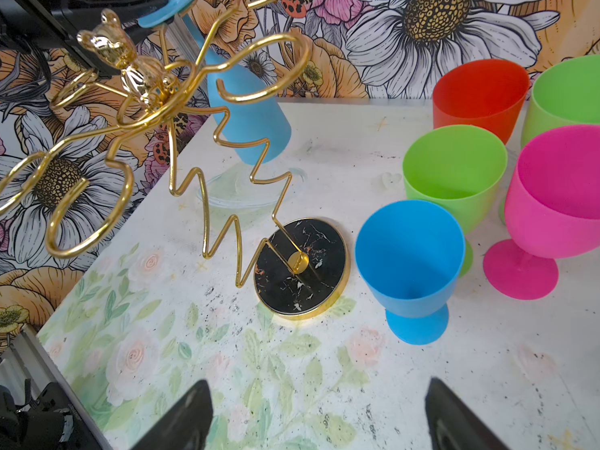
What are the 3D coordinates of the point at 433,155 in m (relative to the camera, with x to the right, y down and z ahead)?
(0.137, -0.065, 0.271)

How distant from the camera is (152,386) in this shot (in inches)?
16.84

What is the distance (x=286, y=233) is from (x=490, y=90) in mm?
314

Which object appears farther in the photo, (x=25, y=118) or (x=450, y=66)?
(x=25, y=118)

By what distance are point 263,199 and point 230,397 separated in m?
0.324

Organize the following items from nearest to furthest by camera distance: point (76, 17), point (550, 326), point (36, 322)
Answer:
point (76, 17)
point (550, 326)
point (36, 322)

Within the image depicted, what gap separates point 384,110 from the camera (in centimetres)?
54.8

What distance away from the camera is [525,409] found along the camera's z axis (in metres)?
0.245

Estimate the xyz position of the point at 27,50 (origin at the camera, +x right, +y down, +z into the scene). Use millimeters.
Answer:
(-246, -148, 273)

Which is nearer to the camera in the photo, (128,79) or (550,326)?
(128,79)

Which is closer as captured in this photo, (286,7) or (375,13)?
(375,13)

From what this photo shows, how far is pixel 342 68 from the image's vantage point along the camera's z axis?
59.7 centimetres

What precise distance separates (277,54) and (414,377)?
0.677 meters

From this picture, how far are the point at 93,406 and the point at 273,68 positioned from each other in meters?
0.740

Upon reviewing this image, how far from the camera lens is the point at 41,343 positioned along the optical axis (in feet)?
1.920

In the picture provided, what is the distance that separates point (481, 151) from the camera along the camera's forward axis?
246mm

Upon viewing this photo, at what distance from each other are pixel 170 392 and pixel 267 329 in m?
0.172

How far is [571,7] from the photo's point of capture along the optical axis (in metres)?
0.346

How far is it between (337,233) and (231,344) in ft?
0.734

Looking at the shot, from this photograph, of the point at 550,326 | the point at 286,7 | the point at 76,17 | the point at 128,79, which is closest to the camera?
the point at 128,79

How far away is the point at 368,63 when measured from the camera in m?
0.555

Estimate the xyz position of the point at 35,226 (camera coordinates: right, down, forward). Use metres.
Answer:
(-0.559, 0.003, 0.617)

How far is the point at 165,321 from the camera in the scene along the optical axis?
1.591ft
